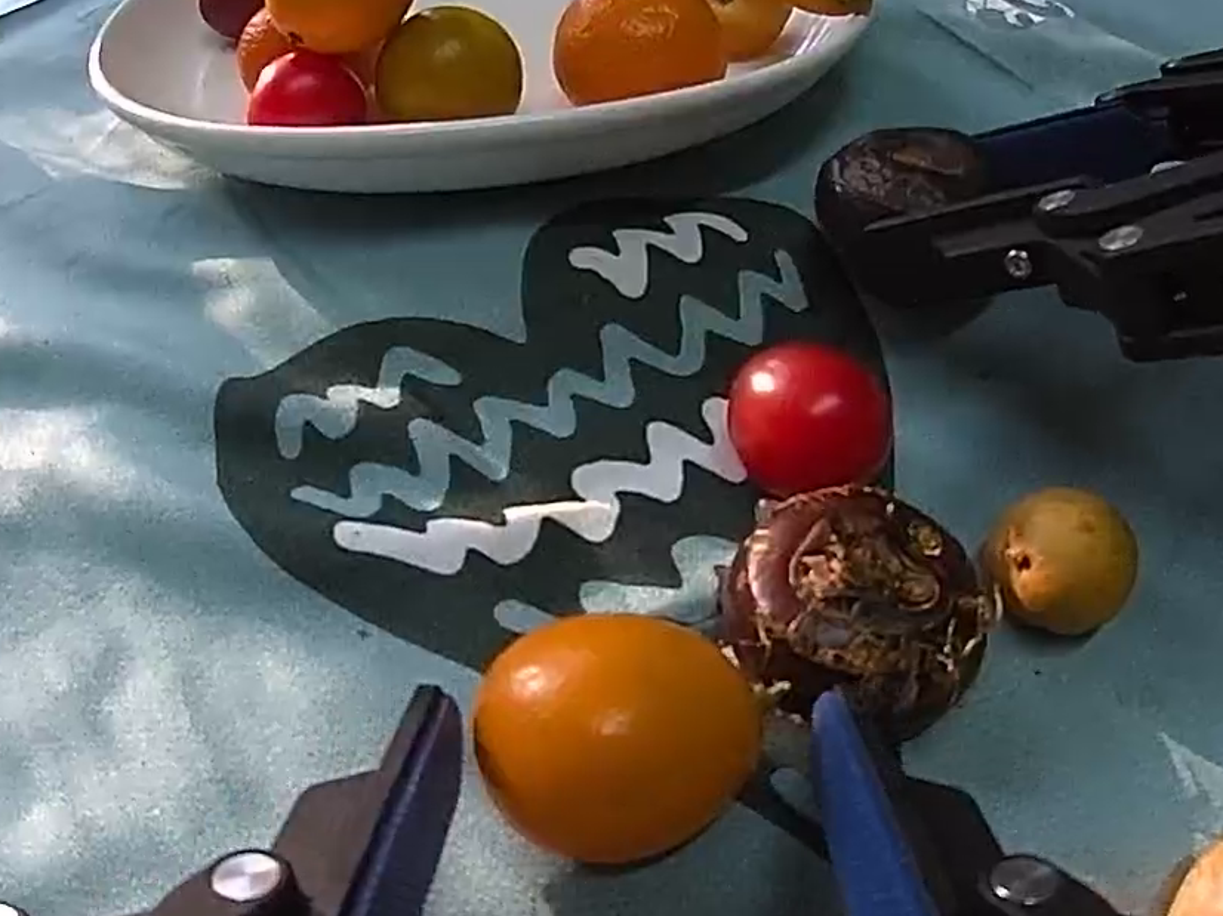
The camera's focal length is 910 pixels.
Quick one: the brown scaly fruit @ <856, 608> or the orange fruit @ <615, 756>, which is farther out from the camera?
=> brown scaly fruit
Compute the depth of the red tomato @ <807, 419> in camera coordinates. (Unit: cm) Leave out the unit.
=> 15.4
The orange fruit @ <615, 756> width in cm? Leave out the unit.
=> 3.9
how far is it the red tomato @ <807, 419> to the orange fruit @ <615, 756>
(Unit: cm) Leave out the unit.
=> 7.1
